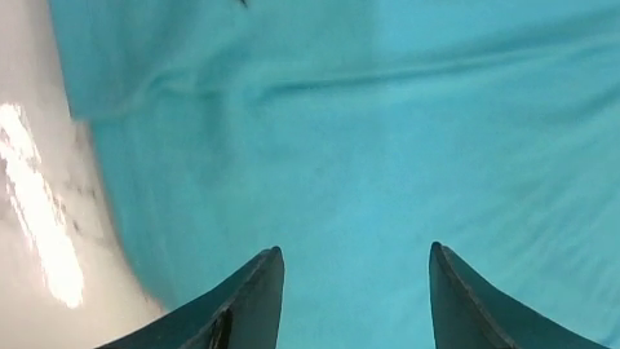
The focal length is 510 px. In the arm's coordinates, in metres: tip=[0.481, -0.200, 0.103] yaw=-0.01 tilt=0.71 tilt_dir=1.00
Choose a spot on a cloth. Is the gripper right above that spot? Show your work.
Cloth: pixel (349, 76)
Where the gripper would land: (270, 184)
Offset right in the picture ≈ 0.039 m
Offset up in the picture ≈ 0.046 m
Picture right, in the arm's axes = (cos(yaw), sin(yaw)) = (cos(-0.01), sin(-0.01)) = (1.000, -0.010)
Picture up, in the arm's axes = (-sin(yaw), cos(yaw)) = (0.010, 1.000)
Move = offset right * picture right + offset up * picture up = 0.039 * (1.000, -0.010) + 0.046 * (0.010, 1.000) = (0.039, 0.046) m
Target = tip + move = (0.481, -0.200) + (0.039, 0.046) = (0.520, -0.154) m
Distance to move = sqrt(0.039^2 + 0.046^2) = 0.060 m
Lined up (within 0.02 m)? 0.060 >= 0.02, so no
